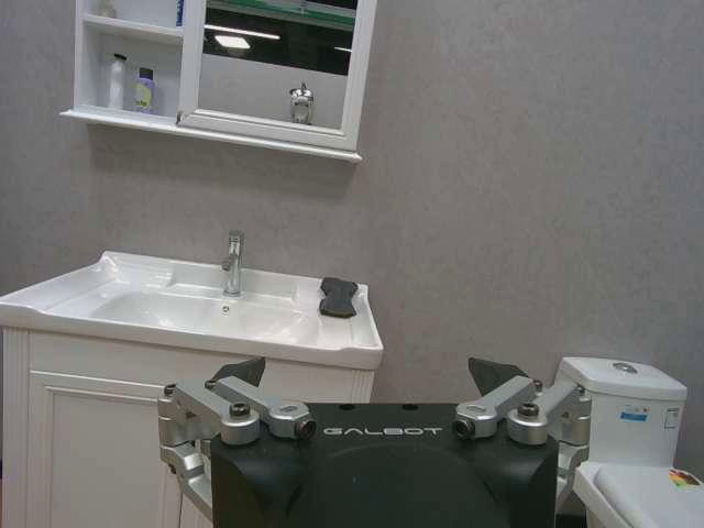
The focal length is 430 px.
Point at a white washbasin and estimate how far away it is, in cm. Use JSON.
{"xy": [133, 297], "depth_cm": 114.9}
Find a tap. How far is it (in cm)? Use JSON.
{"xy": [235, 242], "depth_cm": 121.7}
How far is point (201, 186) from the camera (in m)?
1.275
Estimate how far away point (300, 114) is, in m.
1.173
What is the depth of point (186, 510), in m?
0.959
